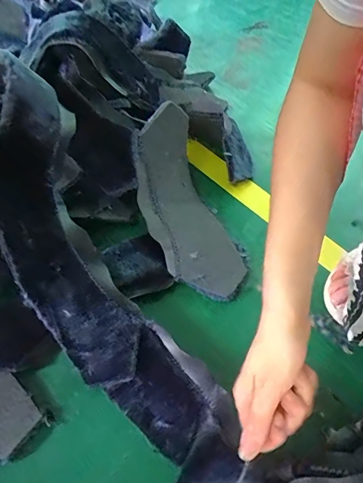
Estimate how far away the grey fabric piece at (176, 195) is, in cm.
57.2
